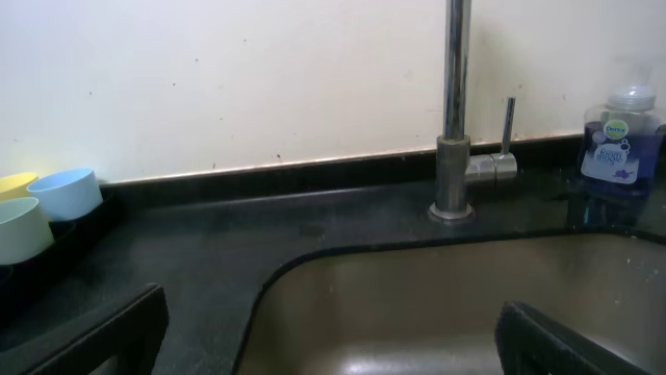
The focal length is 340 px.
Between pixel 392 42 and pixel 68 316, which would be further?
pixel 392 42

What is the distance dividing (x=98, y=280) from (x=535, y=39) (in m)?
0.598

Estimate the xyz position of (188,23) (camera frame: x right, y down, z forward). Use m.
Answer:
(-0.178, -0.209, 0.417)

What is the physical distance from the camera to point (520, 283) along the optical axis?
1.250 ft

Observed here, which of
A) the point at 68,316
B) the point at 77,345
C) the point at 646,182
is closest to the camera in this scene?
the point at 77,345

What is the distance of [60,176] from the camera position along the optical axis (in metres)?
0.459

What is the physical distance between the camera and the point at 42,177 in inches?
19.43

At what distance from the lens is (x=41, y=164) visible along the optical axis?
19.34 inches

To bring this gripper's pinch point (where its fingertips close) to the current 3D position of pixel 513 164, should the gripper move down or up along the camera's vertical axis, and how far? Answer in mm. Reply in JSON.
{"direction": "up", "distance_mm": 60}

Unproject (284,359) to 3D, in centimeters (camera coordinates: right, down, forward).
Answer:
(-5.2, 17.9, 36.1)

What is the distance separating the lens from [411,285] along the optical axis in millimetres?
384

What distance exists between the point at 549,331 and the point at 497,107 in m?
0.451

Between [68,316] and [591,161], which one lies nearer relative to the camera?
[68,316]

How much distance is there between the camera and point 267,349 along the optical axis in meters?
0.324

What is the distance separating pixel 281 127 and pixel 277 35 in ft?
0.378

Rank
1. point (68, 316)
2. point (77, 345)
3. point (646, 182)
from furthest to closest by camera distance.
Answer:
point (646, 182)
point (68, 316)
point (77, 345)

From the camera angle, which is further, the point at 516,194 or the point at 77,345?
the point at 516,194

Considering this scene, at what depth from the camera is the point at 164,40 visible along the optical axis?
1.391 ft

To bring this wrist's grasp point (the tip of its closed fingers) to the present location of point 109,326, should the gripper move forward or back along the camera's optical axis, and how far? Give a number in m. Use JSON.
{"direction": "back", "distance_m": 0.024}

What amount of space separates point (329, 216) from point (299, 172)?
8.5 centimetres

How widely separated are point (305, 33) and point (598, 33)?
368 mm

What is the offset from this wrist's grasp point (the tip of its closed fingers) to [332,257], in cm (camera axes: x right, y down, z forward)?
(-0.1, 4.2, 27.1)

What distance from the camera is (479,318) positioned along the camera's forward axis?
401mm

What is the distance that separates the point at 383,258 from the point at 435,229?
6.8 cm

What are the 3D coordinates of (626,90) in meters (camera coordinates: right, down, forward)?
(0.346, -0.120, 0.396)

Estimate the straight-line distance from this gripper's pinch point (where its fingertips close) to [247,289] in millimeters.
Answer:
260

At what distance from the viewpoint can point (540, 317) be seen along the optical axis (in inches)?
3.17
